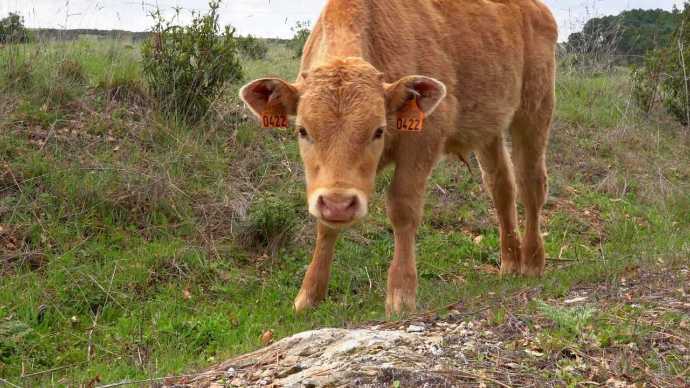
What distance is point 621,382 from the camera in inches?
116

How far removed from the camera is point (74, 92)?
799 centimetres

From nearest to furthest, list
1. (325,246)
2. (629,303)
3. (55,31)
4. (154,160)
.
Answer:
1. (629,303)
2. (325,246)
3. (154,160)
4. (55,31)

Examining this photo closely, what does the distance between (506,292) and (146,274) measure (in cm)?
318

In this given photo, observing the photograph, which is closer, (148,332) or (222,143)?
(148,332)

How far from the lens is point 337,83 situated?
466 centimetres

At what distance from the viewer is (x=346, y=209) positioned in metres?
4.32

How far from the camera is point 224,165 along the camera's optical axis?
302 inches

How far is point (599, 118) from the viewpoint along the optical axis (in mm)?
11852

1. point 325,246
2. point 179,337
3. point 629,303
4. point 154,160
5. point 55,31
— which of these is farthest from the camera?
point 55,31

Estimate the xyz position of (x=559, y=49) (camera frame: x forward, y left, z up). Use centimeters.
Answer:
(1703, -573, 387)

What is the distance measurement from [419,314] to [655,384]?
65.4 inches

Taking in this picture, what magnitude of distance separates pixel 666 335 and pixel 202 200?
195 inches

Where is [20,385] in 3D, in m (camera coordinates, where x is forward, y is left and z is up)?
(4.13, 2.10, -1.24)

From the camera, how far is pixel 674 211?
26.6 ft

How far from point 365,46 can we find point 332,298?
2367 millimetres

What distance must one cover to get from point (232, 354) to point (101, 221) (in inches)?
105

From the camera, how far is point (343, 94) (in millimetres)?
4617

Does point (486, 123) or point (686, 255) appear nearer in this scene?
point (686, 255)

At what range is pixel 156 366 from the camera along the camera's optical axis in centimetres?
416

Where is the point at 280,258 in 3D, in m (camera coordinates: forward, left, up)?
(6.63, 0.68, -0.67)

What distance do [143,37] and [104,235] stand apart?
818cm
